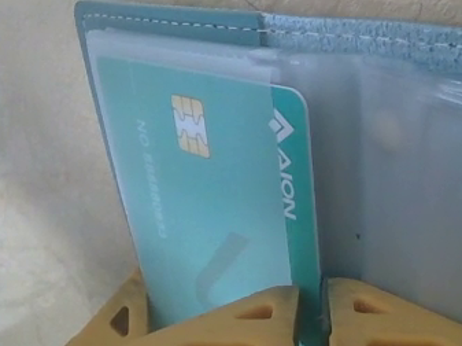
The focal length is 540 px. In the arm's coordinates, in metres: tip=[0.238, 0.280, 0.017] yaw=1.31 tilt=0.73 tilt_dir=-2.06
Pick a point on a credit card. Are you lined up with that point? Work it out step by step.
Credit card: at (220, 177)
Where the gripper would land if lowered straight down: (338, 289)
Offset right in the picture ≈ -0.020 m
Offset up in the picture ≈ 0.020 m
Picture right, in the arm's axes = (cos(yaw), sin(yaw)) = (cos(1.31), sin(1.31)) = (0.258, 0.966)
Picture up, in the arm's axes = (-sin(yaw), cos(yaw)) = (-0.966, 0.258)
Move = offset right * picture right + offset up * picture up = -0.020 * (0.258, 0.966) + 0.020 * (-0.966, 0.258) = (-0.024, -0.014) m
New position = tip + move = (0.238, 0.280) + (-0.024, -0.014) = (0.214, 0.266) m
Length of the move = sqrt((-0.024)^2 + (-0.014)^2) = 0.028 m
Lined up (within 0.02 m)? 0.028 >= 0.02, so no
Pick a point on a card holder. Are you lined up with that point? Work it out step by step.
Card holder: at (424, 48)
Where the gripper would land if lowered straight down: (338, 289)
Offset right in the picture ≈ 0.016 m
Offset up in the picture ≈ 0.047 m
Picture right, in the arm's axes = (cos(yaw), sin(yaw)) = (cos(1.31), sin(1.31)) = (0.258, 0.966)
Picture up, in the arm's axes = (-sin(yaw), cos(yaw)) = (-0.966, 0.258)
Move = offset right * picture right + offset up * picture up = 0.016 * (0.258, 0.966) + 0.047 * (-0.966, 0.258) = (-0.041, 0.028) m
New position = tip + move = (0.238, 0.280) + (-0.041, 0.028) = (0.197, 0.308) m
Length of the move = sqrt((-0.041)^2 + 0.028^2) = 0.050 m
Lined up (within 0.02 m)? 0.050 >= 0.02, so no
